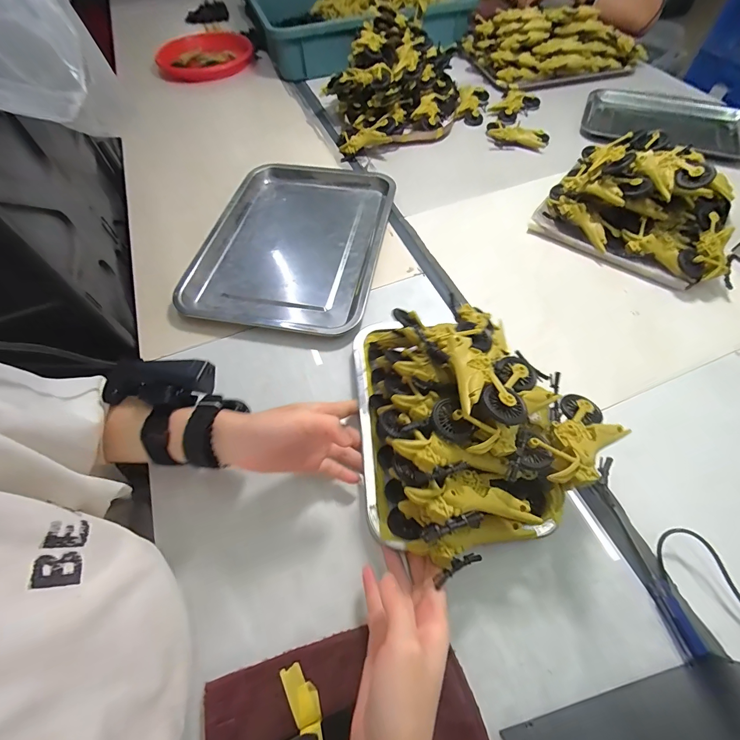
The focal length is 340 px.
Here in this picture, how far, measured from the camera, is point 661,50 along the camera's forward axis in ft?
5.196

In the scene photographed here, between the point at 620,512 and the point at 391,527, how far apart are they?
21.4 centimetres

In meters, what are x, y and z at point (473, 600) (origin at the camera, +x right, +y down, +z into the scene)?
(0.092, 0.202, 0.300)

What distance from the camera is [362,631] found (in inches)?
11.21

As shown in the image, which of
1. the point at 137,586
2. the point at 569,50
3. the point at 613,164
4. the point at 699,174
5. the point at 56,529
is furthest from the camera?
the point at 569,50

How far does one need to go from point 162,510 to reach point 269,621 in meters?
0.149

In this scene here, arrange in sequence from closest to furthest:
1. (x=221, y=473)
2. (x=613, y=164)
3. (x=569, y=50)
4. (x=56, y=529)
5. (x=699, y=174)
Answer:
(x=56, y=529), (x=221, y=473), (x=699, y=174), (x=613, y=164), (x=569, y=50)

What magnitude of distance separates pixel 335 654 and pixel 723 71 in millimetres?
2520

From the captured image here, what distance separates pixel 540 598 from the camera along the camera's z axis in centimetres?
29.7

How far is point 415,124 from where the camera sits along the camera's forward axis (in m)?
0.662

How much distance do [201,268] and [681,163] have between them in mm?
661

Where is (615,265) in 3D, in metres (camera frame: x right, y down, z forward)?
(0.353, -0.150, 0.490)

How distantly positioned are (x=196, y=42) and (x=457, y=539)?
122.5cm

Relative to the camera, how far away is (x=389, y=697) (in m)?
0.198

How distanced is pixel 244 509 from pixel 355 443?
127 millimetres

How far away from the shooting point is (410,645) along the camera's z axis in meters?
0.209

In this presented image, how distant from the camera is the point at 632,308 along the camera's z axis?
18.19 inches

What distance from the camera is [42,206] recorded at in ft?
1.181

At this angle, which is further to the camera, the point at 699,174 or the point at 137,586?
the point at 699,174

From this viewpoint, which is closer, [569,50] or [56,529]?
[56,529]

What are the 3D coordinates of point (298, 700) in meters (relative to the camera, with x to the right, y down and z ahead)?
(-0.055, 0.252, 0.260)

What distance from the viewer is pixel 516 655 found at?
0.278 m

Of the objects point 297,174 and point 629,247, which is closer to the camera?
point 629,247
